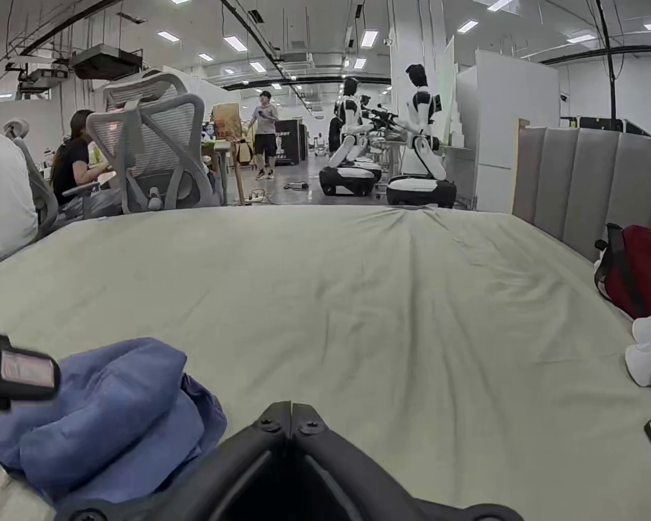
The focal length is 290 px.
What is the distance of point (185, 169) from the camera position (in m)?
1.109

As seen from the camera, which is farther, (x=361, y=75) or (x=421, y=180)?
(x=361, y=75)

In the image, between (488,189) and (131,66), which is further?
(131,66)

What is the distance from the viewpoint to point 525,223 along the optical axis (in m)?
0.844

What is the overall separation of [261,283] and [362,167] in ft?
11.673

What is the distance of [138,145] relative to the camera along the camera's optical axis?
93.3 cm

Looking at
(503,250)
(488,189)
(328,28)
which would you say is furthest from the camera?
(328,28)

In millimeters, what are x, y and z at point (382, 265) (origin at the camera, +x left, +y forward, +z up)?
(-107, 536, -8)

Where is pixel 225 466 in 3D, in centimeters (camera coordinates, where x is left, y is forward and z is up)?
(2.6, 6.1, -5.5)

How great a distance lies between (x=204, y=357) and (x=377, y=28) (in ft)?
24.194

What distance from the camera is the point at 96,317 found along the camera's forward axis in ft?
1.155

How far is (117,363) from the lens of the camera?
156 mm

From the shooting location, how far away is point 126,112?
2.631 ft

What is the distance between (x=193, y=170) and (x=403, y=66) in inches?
209.18

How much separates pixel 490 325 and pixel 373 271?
0.224 m

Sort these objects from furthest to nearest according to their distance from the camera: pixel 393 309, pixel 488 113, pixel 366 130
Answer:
pixel 366 130, pixel 488 113, pixel 393 309

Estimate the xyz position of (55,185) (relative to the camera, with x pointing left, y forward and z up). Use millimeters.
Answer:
(1594, 1184, 488)

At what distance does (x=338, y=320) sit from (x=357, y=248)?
0.268 m

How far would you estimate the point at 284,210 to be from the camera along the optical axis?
3.083 feet

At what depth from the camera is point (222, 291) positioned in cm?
44.2

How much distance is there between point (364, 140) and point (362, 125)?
0.906 feet

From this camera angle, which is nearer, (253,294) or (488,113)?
(253,294)

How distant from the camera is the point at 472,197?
2795 mm
